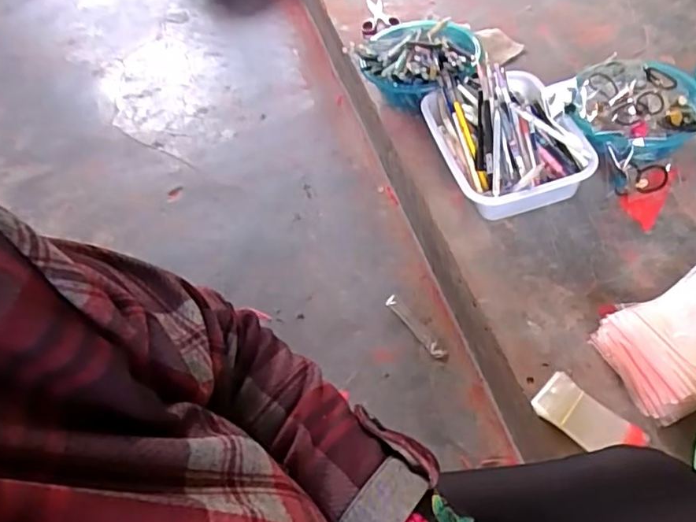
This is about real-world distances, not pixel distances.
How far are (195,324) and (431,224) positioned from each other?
656 mm

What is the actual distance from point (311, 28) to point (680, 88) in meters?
1.110

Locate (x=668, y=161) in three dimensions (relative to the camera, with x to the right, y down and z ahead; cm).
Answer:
(49.3, -15.2, 81.0)

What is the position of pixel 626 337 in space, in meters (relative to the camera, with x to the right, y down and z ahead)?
(0.323, 0.090, 0.630)

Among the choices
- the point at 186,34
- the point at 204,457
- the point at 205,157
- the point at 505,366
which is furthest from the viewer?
the point at 186,34

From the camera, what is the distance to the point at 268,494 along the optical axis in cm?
26.1

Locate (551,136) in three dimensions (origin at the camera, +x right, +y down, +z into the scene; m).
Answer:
(0.309, -0.189, 0.827)

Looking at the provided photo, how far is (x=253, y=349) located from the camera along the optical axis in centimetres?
38.5

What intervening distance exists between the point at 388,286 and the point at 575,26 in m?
0.654

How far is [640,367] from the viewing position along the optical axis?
0.619 metres

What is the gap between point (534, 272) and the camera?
789 millimetres

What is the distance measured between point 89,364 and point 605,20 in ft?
3.897

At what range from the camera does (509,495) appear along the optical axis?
427mm

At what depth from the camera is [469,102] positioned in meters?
0.902

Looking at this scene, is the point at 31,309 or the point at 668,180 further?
the point at 668,180

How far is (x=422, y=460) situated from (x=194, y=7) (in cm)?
202.4

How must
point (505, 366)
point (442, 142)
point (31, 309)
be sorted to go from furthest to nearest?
1. point (442, 142)
2. point (505, 366)
3. point (31, 309)

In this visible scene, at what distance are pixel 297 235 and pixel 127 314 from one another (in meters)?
0.949

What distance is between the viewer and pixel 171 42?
1.873 meters

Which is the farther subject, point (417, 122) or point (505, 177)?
point (417, 122)

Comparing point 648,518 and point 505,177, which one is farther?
point 505,177

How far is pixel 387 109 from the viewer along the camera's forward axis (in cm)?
108.5

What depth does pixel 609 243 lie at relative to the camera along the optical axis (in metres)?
0.791
